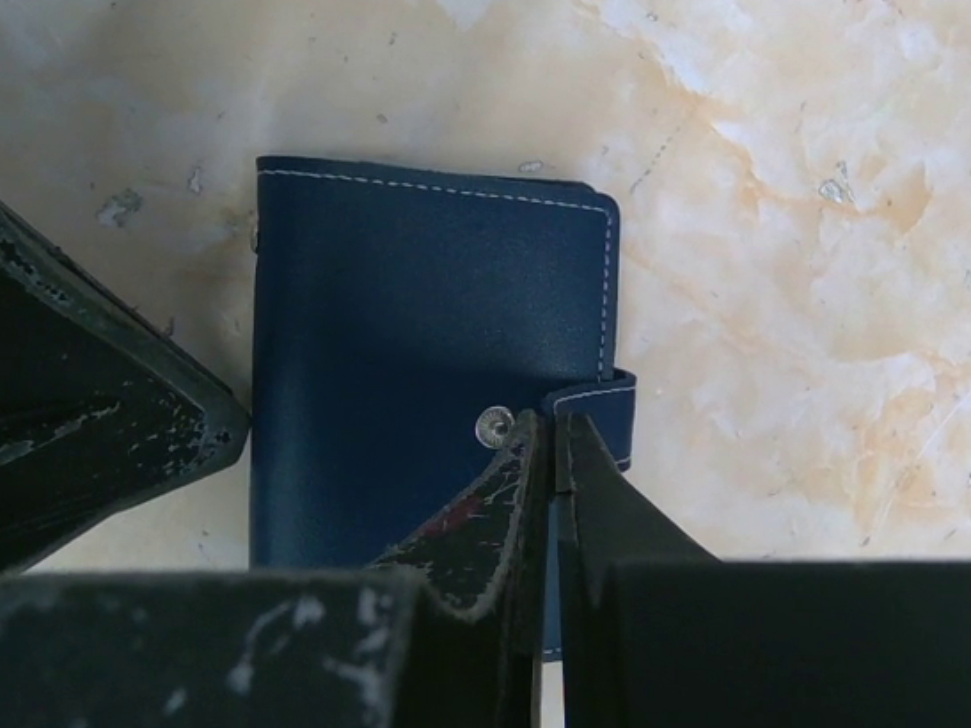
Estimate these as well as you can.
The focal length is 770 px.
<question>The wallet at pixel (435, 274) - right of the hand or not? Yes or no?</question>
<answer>no</answer>
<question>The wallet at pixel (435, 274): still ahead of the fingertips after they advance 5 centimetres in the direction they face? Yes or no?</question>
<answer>no</answer>
